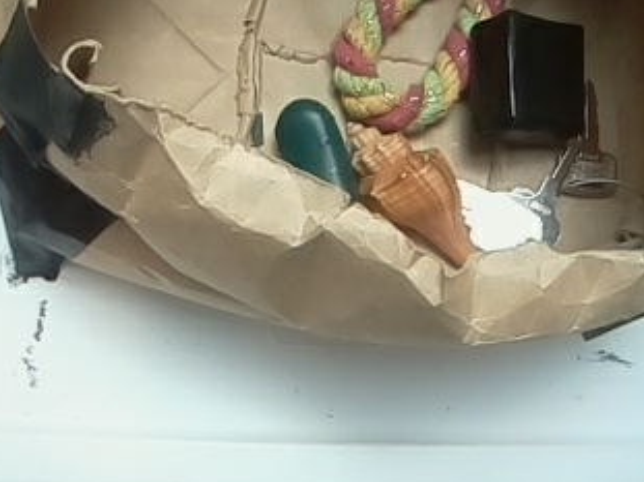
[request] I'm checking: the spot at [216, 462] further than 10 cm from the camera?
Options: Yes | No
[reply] Yes
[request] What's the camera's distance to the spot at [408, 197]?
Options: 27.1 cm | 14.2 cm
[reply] 27.1 cm
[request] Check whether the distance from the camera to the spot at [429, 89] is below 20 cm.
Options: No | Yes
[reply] No
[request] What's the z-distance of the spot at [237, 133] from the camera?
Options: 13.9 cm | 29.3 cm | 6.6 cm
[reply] 29.3 cm
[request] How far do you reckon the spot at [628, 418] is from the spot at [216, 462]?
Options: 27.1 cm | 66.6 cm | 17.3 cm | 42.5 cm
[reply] 17.3 cm
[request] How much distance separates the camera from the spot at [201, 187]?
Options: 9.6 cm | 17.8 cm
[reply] 17.8 cm
